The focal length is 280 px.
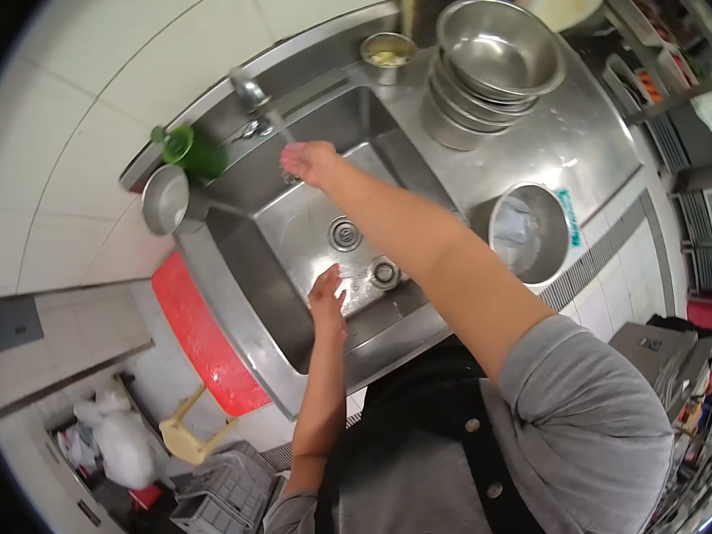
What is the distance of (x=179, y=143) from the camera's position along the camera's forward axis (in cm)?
40.6

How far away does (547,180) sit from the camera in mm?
538

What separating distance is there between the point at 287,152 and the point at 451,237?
380 mm

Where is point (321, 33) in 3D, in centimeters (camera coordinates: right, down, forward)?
(-8.3, -47.3, 40.5)

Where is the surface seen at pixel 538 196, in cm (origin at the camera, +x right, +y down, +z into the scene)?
(44.0, -17.2, 54.2)

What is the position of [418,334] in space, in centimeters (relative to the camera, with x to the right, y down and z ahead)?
(13.8, 14.9, 58.3)

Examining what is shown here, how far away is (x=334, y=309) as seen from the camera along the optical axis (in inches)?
18.64

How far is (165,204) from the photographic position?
55.1 centimetres

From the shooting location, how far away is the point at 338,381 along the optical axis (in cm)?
44.5

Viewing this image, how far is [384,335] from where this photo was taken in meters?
0.587

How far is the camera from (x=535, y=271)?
530 millimetres

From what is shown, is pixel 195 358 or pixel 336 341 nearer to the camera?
pixel 336 341

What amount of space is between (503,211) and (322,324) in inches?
16.76

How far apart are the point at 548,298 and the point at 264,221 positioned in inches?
64.60

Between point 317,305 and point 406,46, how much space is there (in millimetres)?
589

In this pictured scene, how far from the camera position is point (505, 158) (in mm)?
543

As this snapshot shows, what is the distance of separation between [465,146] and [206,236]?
647 mm

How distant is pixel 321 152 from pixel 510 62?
1.238 ft

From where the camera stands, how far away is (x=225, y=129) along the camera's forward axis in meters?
0.546
